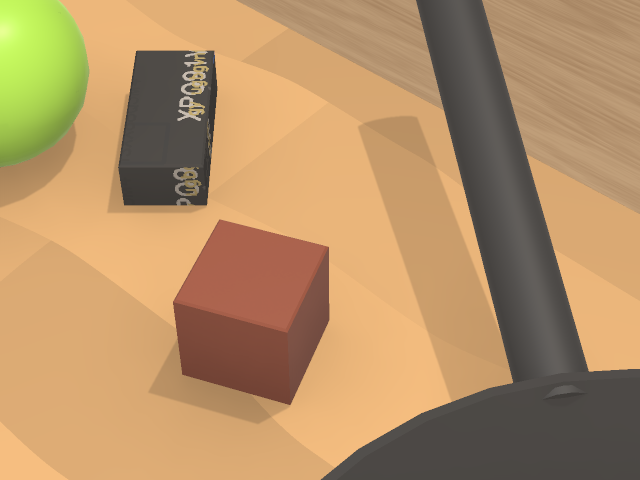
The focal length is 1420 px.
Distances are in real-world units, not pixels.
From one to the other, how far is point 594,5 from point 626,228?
150.3 cm

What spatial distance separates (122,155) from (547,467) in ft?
0.62

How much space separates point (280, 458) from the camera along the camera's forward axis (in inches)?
16.99

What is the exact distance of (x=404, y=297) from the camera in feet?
1.56

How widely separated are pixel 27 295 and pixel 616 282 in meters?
0.20

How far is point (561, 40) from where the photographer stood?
1.89 m

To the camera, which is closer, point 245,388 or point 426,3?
point 245,388

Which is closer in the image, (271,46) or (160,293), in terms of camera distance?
(160,293)

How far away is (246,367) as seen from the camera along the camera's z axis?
0.44 meters

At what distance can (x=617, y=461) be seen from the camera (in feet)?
1.32

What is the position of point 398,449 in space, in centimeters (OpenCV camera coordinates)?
(2.1, 5.6, 38.2)

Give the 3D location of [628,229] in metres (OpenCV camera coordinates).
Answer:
(0.108, -0.004, 0.496)

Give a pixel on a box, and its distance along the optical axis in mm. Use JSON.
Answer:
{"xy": [169, 129], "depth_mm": 504}

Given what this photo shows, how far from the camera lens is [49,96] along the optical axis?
1.599 ft

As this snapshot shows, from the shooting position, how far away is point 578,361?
401 millimetres

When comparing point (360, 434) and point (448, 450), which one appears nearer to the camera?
point (448, 450)

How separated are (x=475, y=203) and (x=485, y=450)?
80 millimetres

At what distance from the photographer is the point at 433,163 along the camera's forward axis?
20.48 inches
